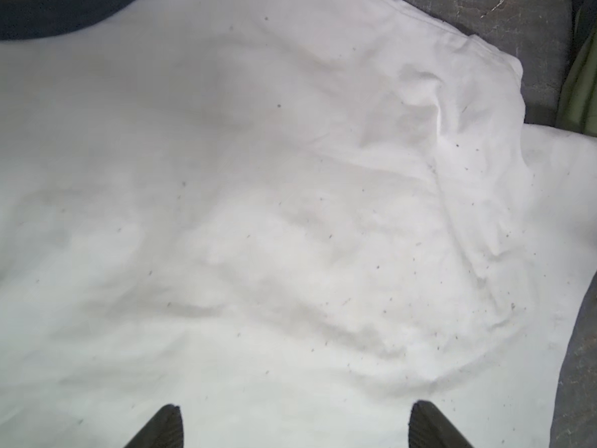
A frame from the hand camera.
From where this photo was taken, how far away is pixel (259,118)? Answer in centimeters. Somewhere near 21.4 centimeters.
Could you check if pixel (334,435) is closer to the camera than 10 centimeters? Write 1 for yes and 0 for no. 0
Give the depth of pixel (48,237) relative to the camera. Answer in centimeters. Roughly 17.0 centimeters from the viewpoint.
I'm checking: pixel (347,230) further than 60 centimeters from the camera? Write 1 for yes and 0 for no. 0
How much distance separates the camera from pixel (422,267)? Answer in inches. The depth is 10.9 inches.
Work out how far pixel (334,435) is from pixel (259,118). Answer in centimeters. That's roughly 22.0 centimeters.
